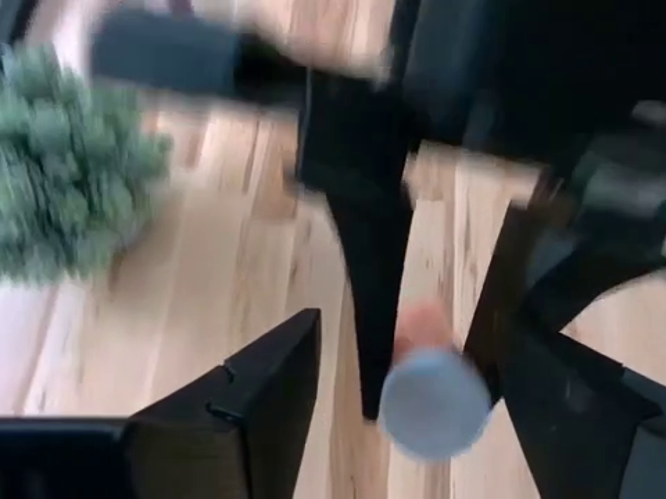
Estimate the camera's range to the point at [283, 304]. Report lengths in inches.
Somewhere near 14.1 inches.
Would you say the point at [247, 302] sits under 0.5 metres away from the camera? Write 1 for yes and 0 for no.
1
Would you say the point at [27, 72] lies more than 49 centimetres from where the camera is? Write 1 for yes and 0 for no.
0
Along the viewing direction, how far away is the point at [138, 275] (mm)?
Close to 372 millimetres.
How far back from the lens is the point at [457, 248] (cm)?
I'd say 36.5 centimetres.
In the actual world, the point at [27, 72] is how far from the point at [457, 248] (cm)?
roughly 31.0 centimetres
